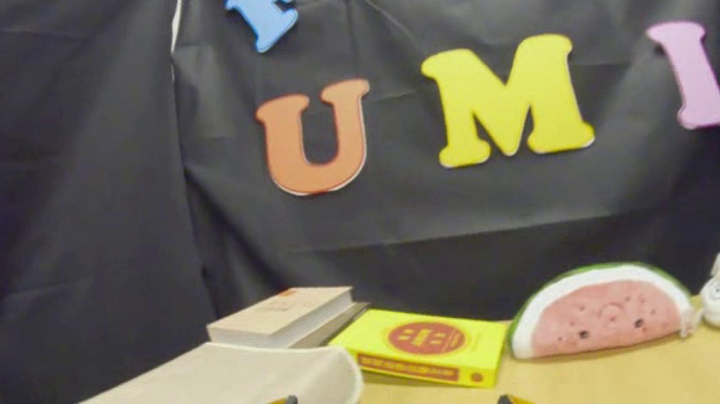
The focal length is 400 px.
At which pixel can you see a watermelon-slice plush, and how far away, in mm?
(604, 311), 494 mm

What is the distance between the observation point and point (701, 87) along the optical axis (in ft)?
2.115

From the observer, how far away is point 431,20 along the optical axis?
93.0cm

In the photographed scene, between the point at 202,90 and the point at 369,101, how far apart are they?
0.590 meters

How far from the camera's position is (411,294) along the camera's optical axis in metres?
0.948

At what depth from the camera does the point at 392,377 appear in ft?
1.924

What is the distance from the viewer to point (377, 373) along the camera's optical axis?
1.993ft

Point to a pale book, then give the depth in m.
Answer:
(283, 316), 0.679 m

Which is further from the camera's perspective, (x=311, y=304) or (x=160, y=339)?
(x=160, y=339)

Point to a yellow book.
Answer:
[423, 347]

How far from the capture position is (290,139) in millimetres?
1099

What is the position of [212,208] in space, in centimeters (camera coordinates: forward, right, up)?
(117.4, -45.2, -2.0)

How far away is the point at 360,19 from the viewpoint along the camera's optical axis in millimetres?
1020

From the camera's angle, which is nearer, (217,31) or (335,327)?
(335,327)

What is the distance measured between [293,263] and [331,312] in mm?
363

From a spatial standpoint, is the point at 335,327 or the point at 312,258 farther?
the point at 312,258

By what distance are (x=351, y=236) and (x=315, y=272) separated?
6.04 inches

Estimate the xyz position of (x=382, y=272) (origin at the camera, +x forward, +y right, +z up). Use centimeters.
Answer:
(97.7, 5.3, -19.8)

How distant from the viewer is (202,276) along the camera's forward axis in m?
1.164

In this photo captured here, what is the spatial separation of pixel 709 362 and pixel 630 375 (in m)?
0.129
